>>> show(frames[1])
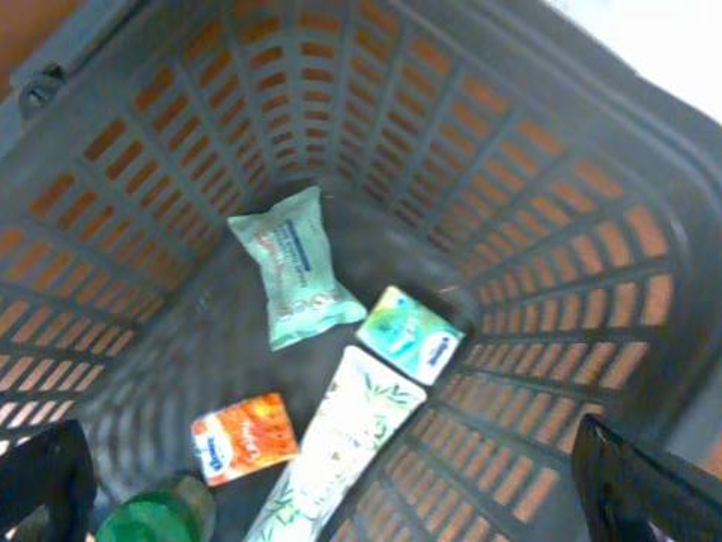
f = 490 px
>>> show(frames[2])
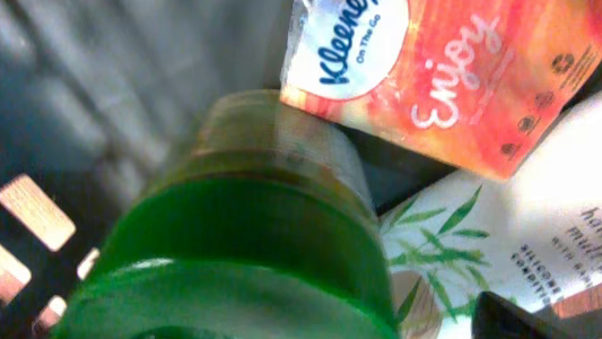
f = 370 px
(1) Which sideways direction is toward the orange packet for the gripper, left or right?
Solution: right
